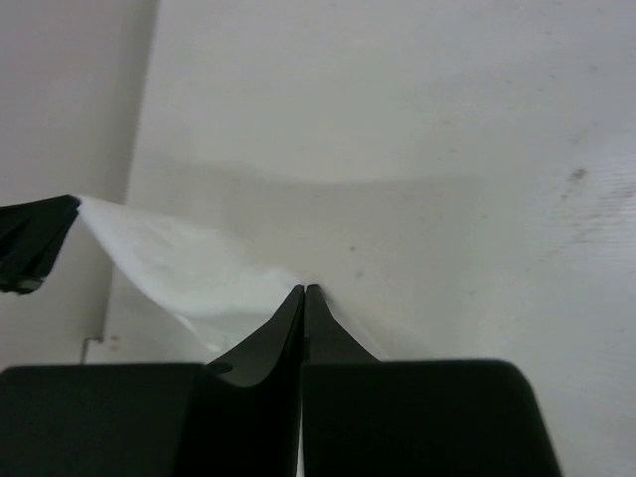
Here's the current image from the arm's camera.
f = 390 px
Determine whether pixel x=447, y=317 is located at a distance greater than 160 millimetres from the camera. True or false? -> true
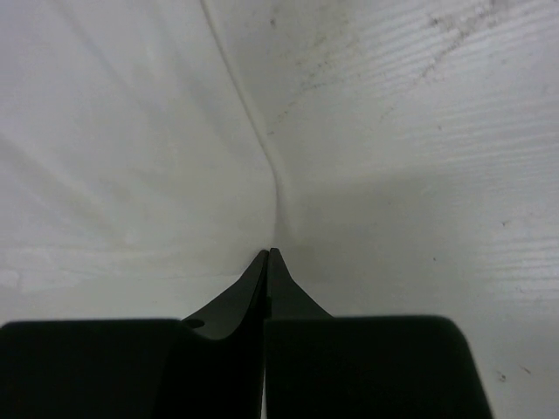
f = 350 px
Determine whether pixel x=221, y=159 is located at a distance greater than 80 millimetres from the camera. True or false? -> true
